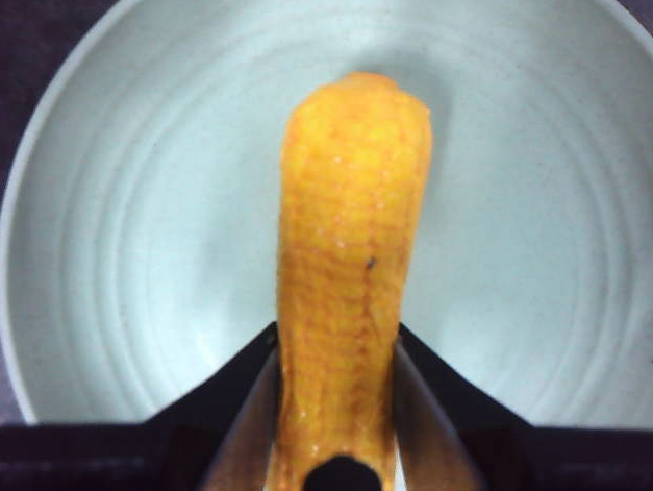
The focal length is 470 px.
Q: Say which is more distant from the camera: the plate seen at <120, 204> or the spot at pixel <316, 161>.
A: The plate seen at <120, 204> is further.
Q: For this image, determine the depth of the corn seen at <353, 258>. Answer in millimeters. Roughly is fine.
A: 102 millimeters.
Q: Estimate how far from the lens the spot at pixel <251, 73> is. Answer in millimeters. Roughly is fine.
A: The camera is 144 millimeters from the spot at pixel <251, 73>.
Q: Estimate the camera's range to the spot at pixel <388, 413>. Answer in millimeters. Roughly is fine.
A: The camera is 112 millimeters from the spot at pixel <388, 413>.
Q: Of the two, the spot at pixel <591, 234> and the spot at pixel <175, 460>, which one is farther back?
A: The spot at pixel <591, 234> is further.
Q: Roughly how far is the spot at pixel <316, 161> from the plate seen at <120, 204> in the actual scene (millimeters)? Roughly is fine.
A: Around 78 millimeters.
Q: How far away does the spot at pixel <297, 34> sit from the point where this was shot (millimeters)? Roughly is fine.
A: Around 141 millimeters.
